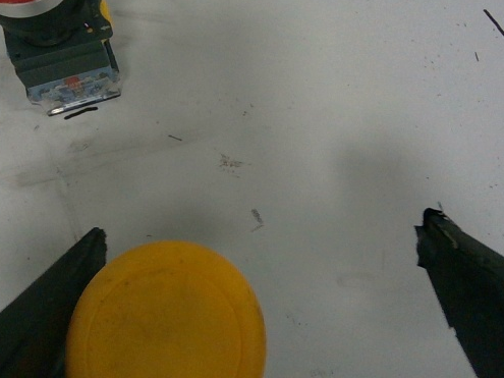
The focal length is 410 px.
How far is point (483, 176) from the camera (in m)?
0.170
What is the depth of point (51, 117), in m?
0.172
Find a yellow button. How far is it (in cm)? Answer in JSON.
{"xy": [168, 311], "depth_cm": 7.3}
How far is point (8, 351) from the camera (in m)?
0.063
